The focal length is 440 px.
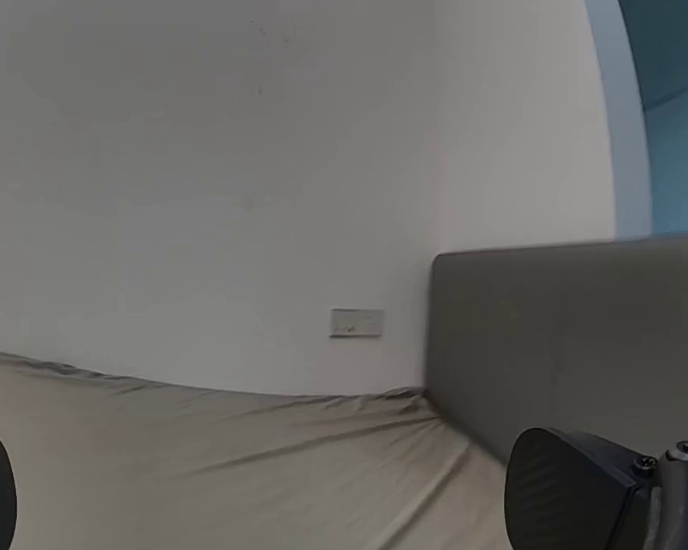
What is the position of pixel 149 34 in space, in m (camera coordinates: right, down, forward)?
(-0.701, -0.893, 1.330)

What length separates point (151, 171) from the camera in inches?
53.27

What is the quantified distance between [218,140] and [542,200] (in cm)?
103.8

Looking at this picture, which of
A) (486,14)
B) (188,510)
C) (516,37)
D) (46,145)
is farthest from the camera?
(46,145)

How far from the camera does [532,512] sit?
0.087 meters

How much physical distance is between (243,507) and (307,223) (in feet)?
3.138

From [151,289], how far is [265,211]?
47.4 centimetres

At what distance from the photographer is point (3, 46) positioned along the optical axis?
1207 mm

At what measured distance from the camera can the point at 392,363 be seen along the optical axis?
59.88 inches

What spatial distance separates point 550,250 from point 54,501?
3.383ft

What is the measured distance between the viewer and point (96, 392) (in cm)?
116.0

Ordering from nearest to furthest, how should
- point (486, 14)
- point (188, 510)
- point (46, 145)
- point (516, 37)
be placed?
point (188, 510)
point (516, 37)
point (486, 14)
point (46, 145)

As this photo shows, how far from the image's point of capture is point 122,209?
1.338 metres

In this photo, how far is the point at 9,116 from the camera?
123.3 centimetres

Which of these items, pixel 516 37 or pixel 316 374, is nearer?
pixel 516 37

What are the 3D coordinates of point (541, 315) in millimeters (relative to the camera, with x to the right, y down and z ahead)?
(400, 88, 836)

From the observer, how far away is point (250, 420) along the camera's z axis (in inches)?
45.77

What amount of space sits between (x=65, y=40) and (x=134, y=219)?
79.7cm

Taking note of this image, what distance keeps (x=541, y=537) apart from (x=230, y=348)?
1.416 meters

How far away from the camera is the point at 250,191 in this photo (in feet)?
4.655

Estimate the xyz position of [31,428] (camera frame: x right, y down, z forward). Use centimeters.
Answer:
(-71.2, 39.3, 81.2)

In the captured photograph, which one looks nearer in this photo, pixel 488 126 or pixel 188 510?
pixel 188 510

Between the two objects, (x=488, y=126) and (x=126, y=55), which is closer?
(x=488, y=126)
